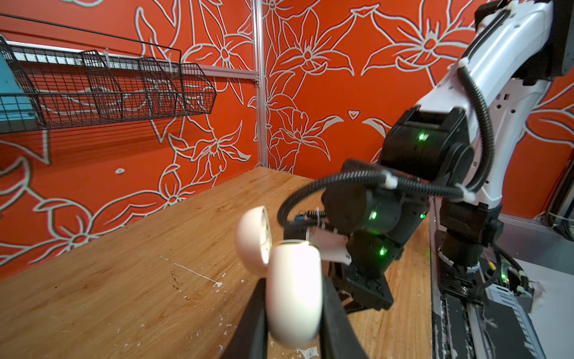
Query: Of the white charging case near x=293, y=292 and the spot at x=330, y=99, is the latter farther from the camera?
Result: Yes.
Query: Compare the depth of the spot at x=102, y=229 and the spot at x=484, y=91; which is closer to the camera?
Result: Measured from the camera, the closer of the spot at x=102, y=229 and the spot at x=484, y=91 is the spot at x=484, y=91.
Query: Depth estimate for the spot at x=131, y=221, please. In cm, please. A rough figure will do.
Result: The camera's distance to the spot at x=131, y=221 comes out to 59 cm.
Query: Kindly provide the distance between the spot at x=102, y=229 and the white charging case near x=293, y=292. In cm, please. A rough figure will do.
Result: Measured point to point, the spot at x=102, y=229 and the white charging case near x=293, y=292 are 70 cm apart.
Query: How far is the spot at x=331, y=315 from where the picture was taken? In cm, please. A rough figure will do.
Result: In this image, the depth of the spot at x=331, y=315 is roughly 7 cm.
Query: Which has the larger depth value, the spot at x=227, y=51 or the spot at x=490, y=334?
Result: Ranking the spot at x=227, y=51 and the spot at x=490, y=334 by depth, the farther comes out as the spot at x=227, y=51.
